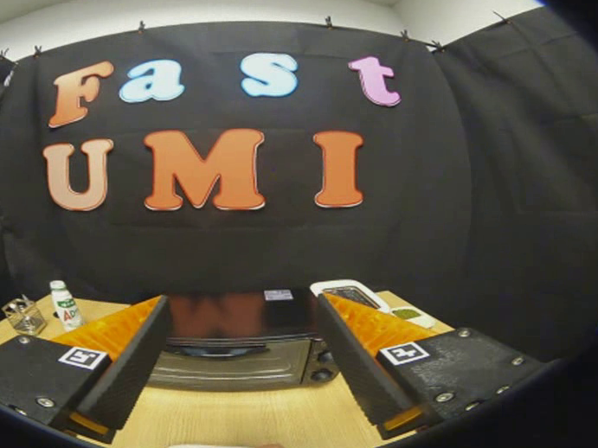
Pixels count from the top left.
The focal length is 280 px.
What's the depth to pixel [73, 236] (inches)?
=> 32.0 inches, roughly.
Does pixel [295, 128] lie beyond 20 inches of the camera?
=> Yes
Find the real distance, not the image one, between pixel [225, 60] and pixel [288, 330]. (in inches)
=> Roughly 38.9 inches in a straight line.
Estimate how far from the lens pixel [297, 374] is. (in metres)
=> I'd estimate 0.446 metres.
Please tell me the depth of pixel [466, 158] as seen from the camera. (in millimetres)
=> About 1024 millimetres.
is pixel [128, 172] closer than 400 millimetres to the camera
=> No
